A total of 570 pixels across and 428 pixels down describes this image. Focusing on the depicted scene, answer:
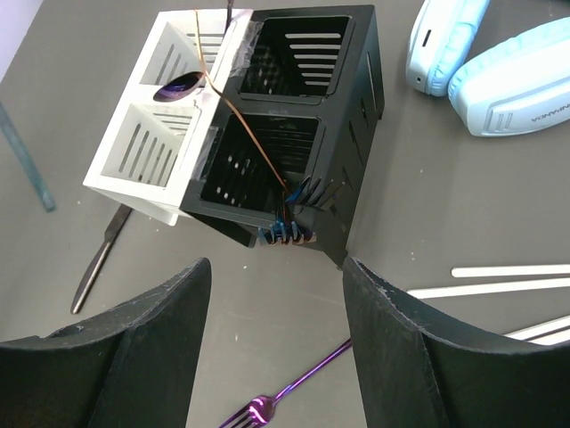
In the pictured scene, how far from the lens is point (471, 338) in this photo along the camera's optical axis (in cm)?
6.7

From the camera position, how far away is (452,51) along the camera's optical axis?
291 mm

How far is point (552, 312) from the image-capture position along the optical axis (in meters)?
0.277

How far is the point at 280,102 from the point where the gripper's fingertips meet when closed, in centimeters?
15.6

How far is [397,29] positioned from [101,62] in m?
0.463

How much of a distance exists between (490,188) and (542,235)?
0.058m

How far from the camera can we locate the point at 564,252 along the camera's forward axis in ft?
0.939

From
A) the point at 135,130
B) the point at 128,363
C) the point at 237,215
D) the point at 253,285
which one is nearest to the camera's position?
the point at 128,363

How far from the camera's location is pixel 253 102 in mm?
271

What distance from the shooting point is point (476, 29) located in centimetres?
29.0

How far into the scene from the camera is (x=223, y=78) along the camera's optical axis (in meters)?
0.289

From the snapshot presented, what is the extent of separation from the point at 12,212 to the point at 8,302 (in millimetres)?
140

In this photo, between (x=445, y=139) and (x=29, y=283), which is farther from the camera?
(x=29, y=283)

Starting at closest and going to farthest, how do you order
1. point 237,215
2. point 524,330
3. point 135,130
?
point 237,215 < point 524,330 < point 135,130

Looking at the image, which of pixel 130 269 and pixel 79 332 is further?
pixel 130 269

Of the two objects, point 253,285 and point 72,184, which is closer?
point 253,285

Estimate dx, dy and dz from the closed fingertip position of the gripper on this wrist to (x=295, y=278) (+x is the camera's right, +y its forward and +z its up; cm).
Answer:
(1.4, 20.4, -4.2)

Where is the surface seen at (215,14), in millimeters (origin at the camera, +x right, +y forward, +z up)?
(-65, 324, 189)

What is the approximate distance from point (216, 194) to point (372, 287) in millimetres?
192

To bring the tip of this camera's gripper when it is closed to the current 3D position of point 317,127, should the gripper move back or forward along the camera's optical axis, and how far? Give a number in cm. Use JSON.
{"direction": "forward", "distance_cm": 11.1}

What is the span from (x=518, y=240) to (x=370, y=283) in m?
0.259

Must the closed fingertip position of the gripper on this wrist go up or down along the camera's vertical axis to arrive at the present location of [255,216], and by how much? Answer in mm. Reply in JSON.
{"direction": "up", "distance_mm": 21}

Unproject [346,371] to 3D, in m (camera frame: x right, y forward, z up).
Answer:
(0.056, 0.312, -0.139)

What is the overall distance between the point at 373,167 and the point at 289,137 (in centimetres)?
11.3

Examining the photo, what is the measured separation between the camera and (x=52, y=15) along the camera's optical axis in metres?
0.662

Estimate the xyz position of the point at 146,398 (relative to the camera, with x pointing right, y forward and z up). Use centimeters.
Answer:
(-3.1, 7.8, -4.1)

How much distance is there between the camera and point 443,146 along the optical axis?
34.5 centimetres
